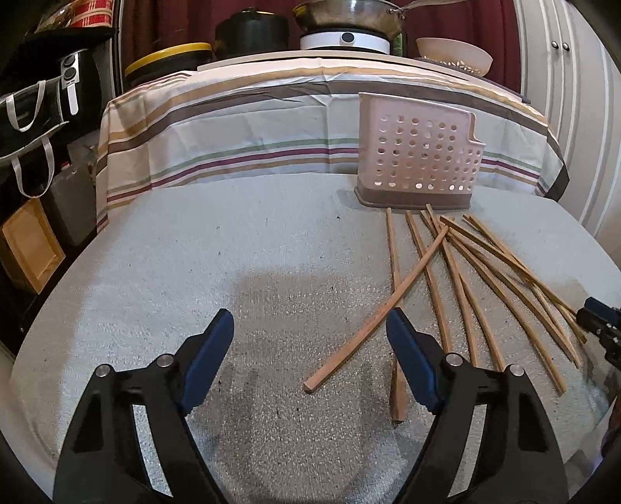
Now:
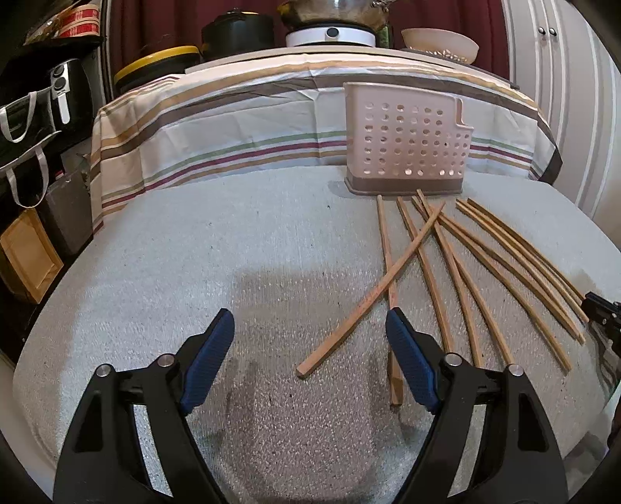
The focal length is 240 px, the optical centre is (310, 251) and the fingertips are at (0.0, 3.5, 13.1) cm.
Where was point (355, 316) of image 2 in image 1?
[363, 333]
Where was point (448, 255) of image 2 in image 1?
[455, 274]
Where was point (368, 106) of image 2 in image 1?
[383, 118]
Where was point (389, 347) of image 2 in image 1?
[393, 361]
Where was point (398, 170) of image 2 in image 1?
[408, 183]
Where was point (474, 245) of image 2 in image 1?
[480, 264]
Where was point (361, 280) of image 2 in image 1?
[368, 296]
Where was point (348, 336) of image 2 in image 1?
[355, 353]
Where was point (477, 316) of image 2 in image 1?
[480, 337]
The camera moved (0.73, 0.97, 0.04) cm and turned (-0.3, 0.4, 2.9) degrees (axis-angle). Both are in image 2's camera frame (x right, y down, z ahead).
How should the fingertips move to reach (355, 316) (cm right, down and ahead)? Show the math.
Match in image 1: (363, 333)
Lens distortion: too large to triangulate
Depth by eye ≈ 15.0 cm
Right of the camera ≈ 2.9 cm
Down from the camera ≈ 4.3 cm
From the fingertips = (right, down, depth) − fingertips = (2.9, 4.3, 15.0) − (0.0, 3.5, 13.1) = (2.9, 0.8, 1.9) cm
Between the fingers? no
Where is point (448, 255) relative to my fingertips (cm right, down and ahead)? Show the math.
Match in image 1: (455, 274)
Lens distortion: too large to triangulate
Depth by eye ≈ 18.8 cm
Right of the camera ≈ 12.3 cm
Down from the camera ≈ 0.4 cm
From the fingertips = (right, down, depth) − fingertips = (12.3, 0.4, 18.8) − (0.0, 3.5, 13.1) = (12.3, -3.1, 5.7) cm
Between the fingers? no
